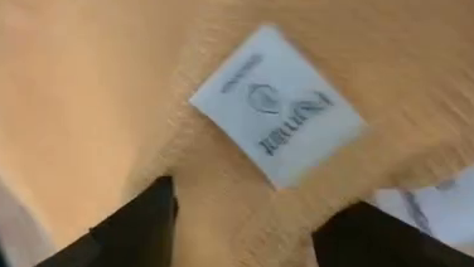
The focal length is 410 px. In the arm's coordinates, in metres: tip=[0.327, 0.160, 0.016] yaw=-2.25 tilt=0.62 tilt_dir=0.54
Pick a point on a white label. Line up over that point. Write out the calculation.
White label: at (465, 210)
Going straight down, the gripper lands at: (309, 171)
Offset right in the picture ≈ 0.047 m
Offset up in the picture ≈ -0.004 m
Picture right, in the arm's axes = (cos(yaw), sin(yaw)) = (cos(-2.25), sin(-2.25)) = (-0.628, -0.778)
Picture up, in the arm's axes = (-sin(yaw), cos(yaw)) = (0.778, -0.628)
Move = offset right × picture right + offset up × picture up = 0.047 × (-0.628, -0.778) + (-0.004) × (0.778, -0.628) = (-0.033, -0.034) m
Target = tip + move = (0.327, 0.160) + (-0.033, -0.034) = (0.294, 0.126) m
Length of the move = √((-0.033)² + (-0.034)²) = 0.047 m
Already lined up (within 0.02 m)? 0.047 ≥ 0.02, so no
